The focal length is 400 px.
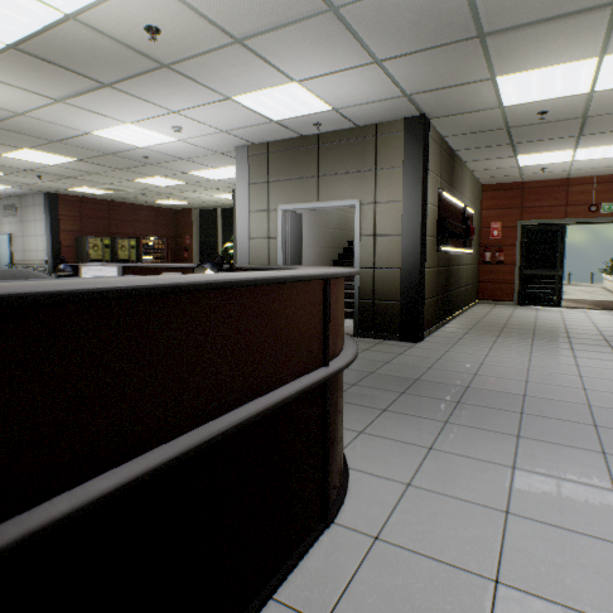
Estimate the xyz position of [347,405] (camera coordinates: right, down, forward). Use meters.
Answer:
(0.36, 0.85, 3.49)

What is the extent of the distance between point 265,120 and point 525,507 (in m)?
5.67

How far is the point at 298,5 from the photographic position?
3198 millimetres

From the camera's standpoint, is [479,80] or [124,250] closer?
[479,80]

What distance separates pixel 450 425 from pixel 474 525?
118 cm

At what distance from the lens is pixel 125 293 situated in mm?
861

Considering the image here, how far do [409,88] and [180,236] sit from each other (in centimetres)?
1387

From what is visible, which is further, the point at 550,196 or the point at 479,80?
the point at 550,196

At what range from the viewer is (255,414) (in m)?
1.28

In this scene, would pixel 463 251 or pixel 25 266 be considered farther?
pixel 25 266

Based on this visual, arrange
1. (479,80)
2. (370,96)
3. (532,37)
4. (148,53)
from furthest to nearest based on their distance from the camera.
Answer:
(370,96) → (479,80) → (148,53) → (532,37)

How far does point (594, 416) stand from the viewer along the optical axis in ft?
10.6

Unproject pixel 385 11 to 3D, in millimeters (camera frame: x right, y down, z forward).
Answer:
(657, -2436, 3259)

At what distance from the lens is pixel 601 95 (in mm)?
4864

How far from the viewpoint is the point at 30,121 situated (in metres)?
6.10

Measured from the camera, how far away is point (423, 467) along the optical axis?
246cm

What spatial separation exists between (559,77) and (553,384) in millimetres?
3390

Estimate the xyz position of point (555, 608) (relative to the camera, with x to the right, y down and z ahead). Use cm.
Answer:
(91, 109, 147)

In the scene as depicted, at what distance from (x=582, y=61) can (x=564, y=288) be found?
83.4ft

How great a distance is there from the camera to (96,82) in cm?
470

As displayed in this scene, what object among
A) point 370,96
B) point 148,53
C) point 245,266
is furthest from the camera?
point 370,96

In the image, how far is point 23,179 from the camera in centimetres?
1071

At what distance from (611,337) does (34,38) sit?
27.9 feet
